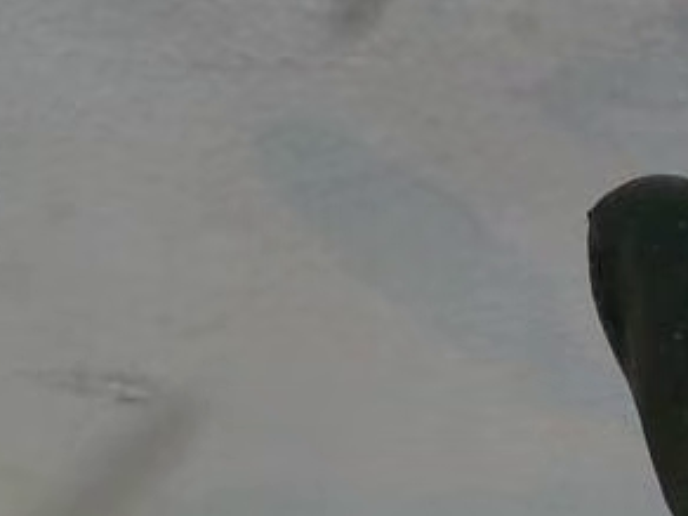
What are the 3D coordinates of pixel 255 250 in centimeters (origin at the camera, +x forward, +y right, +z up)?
(21.4, -2.0, 0.2)

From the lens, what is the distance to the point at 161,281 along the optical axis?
227mm

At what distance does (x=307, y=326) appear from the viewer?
0.763ft

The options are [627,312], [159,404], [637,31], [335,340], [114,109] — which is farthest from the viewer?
[159,404]

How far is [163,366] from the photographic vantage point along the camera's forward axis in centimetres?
25.7

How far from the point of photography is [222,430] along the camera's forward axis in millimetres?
277

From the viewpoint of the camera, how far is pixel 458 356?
231 millimetres

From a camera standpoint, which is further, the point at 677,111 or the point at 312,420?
the point at 312,420

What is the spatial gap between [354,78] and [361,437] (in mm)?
124

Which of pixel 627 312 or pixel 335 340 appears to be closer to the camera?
pixel 627 312

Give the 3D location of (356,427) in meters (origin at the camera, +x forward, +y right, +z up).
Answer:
(0.263, 0.003, -0.044)

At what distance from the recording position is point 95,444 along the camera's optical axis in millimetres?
296

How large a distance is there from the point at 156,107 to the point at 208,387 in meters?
0.100

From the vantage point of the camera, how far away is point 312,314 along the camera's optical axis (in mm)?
229

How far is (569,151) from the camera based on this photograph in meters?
0.180

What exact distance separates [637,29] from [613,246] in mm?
67

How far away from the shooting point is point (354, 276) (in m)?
0.216

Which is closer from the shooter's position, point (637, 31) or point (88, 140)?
point (637, 31)

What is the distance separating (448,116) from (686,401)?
97 millimetres

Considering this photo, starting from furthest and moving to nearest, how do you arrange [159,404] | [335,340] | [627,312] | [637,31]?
[159,404], [335,340], [637,31], [627,312]

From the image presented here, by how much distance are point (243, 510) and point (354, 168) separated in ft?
0.521

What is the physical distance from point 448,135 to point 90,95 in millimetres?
69

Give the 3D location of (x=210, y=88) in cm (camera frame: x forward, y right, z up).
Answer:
(17.9, -2.5, 3.2)
